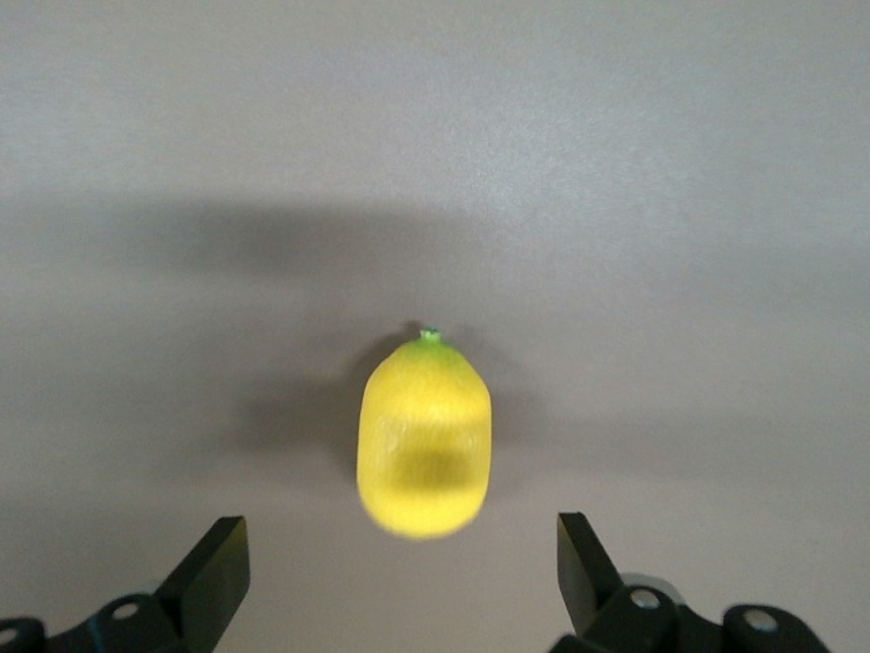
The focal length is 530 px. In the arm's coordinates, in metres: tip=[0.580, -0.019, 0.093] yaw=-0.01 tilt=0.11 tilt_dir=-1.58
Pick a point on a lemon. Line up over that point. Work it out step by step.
Lemon: at (424, 455)
Where the gripper would land: (409, 456)
Gap right in the image: about 0.006 m
Gap up in the image: about 0.001 m
Image right, in the arm's axes = (cos(yaw), sin(yaw)) = (cos(-0.01), sin(-0.01)) = (1.000, -0.010)
Image up, in the arm's axes = (-sin(yaw), cos(yaw)) = (0.010, 1.000)
Move = gap right * image right + gap up * image up = 0.006 * (1.000, -0.010) + 0.001 * (0.010, 1.000) = (0.006, 0.001) m
Target = tip + move = (0.580, -0.019) + (0.006, 0.001) = (0.586, -0.018) m
Length of the move = sqrt(0.006^2 + 0.001^2) = 0.006 m
Lined up before the move (within 0.02 m)? 0.006 < 0.02, so yes
